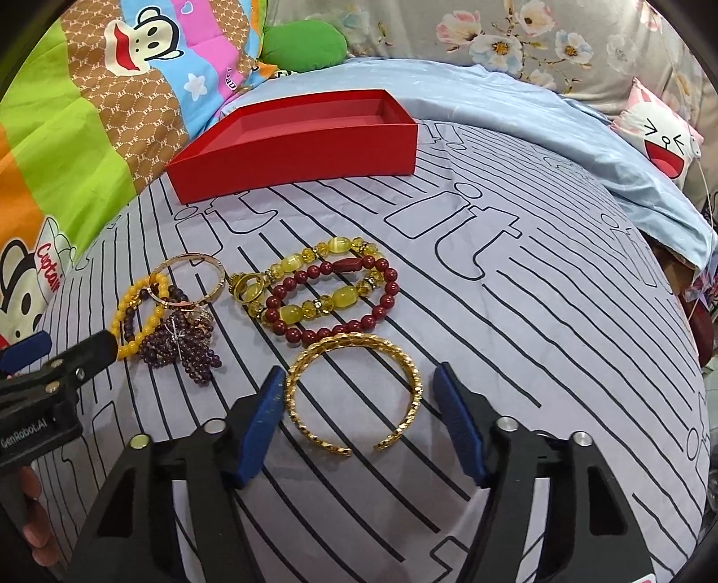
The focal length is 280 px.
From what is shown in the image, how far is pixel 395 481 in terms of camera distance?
0.095 m

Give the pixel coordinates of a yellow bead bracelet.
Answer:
(117, 314)

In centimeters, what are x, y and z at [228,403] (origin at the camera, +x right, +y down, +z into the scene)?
(-6.3, 4.9, 11.7)

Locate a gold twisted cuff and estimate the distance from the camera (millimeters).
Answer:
(403, 359), 126 millimeters

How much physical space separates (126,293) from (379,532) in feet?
0.711

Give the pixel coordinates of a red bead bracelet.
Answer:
(381, 305)

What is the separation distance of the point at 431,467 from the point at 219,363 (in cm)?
10.7

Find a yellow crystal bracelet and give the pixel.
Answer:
[296,260]

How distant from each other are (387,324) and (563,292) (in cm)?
11.9

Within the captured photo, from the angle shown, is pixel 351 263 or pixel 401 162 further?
pixel 401 162

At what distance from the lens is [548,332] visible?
13.0 centimetres

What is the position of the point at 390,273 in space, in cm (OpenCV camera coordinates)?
(1.6, -1.5, 14.8)

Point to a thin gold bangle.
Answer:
[197, 257]

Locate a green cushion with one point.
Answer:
[305, 45]

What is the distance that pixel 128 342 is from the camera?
0.441 feet

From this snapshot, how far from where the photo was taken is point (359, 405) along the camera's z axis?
4.57 inches

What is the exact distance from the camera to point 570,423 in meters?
0.098

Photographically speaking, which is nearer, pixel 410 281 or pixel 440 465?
pixel 440 465

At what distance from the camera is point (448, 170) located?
0.794ft

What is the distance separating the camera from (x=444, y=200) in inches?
8.19

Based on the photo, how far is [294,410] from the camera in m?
0.114

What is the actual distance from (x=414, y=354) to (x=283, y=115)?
43.9 centimetres
